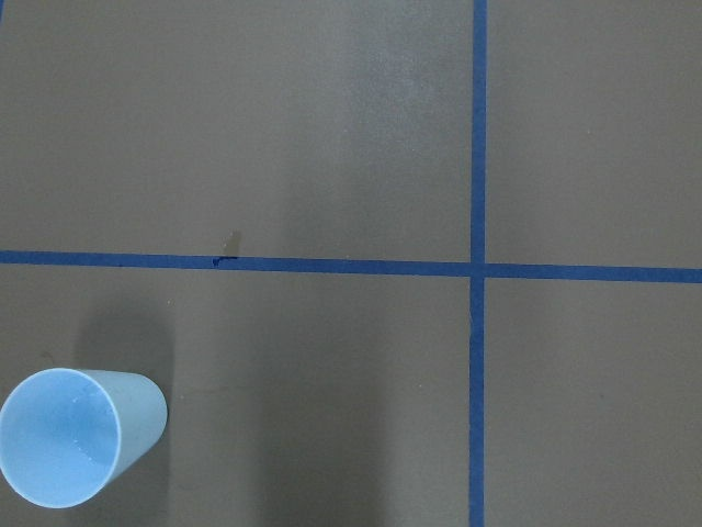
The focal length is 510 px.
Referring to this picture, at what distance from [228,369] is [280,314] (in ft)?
0.18

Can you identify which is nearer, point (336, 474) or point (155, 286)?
point (336, 474)

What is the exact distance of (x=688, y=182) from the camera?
35.3 centimetres

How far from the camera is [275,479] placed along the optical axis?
35.4 cm

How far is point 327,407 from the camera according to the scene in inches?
14.04

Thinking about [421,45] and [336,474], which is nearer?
[336,474]

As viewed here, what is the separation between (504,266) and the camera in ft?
1.17

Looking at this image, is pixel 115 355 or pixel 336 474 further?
pixel 115 355

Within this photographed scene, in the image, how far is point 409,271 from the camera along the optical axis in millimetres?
363

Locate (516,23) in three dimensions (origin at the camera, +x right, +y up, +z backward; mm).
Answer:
(124, 179, -379)

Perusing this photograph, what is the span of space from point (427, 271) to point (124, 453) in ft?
0.74

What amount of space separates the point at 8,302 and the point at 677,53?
21.00 inches

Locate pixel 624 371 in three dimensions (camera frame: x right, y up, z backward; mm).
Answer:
(185, -75, -342)

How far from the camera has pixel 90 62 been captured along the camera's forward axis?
1.335 feet

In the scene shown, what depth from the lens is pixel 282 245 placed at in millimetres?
374

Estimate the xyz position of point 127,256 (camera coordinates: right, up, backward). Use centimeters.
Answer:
(-16.9, 0.4, -38.3)

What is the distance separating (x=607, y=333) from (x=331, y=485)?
0.710 feet

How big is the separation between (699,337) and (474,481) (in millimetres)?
180

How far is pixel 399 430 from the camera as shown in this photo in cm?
35.1

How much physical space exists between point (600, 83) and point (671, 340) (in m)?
0.19

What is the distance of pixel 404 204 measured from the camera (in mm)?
370
